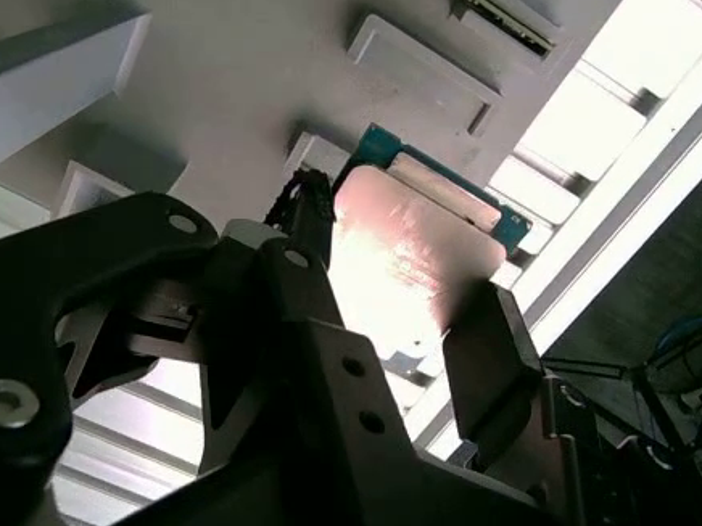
- What depth does the camera see the cpu at column 411, row 253 at, in cm?
- About 14.9 centimeters.
- Camera-to-surface at column 124, row 253 range, in cm?
- About 9.6 centimeters.
- What's the as-the-crow-flies distance from the cpu at column 411, row 253 to the surface at column 482, row 237, in cm?
- About 1.7 centimeters.
- How far away from the viewer does the surface at column 594, row 333 sit, in cm?
- About 130.2 centimeters.
- Give me the range from the camera to the surface at column 279, row 489. [cm]
- About 7.4 centimeters.
- In terms of distance from the camera, does the surface at column 482, row 237 exceed the surface at column 437, row 425? Answer yes or no.
- No.
- Where along the depth axis is the surface at column 211, row 203, counting from the camera, in cm?
- About 26.9 centimeters.
- Work out how far the surface at column 279, row 489 is from the surface at column 675, row 332. [cm]
- About 137.3 centimeters.
